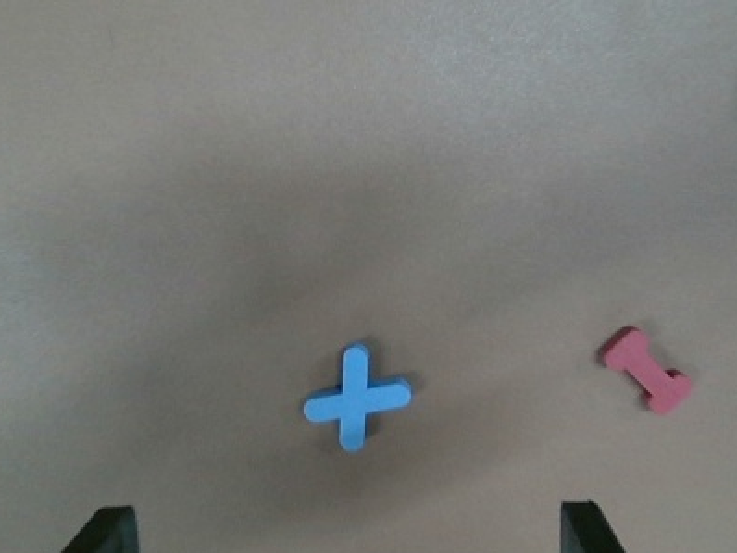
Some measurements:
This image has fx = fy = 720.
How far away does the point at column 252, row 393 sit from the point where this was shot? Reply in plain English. The camera sees the point at column 252, row 393 at a depth of 262 millimetres.
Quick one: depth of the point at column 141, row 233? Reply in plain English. The point at column 141, row 233 is at a depth of 251 millimetres.
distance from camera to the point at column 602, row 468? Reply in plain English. In camera coordinates, the point at column 602, row 468 has a depth of 266 millimetres.
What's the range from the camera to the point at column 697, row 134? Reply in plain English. The point at column 697, row 134 lies at roughly 240 millimetres from the camera.
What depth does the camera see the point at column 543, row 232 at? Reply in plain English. Seen from the camera, the point at column 543, row 232 lies at a depth of 248 millimetres.
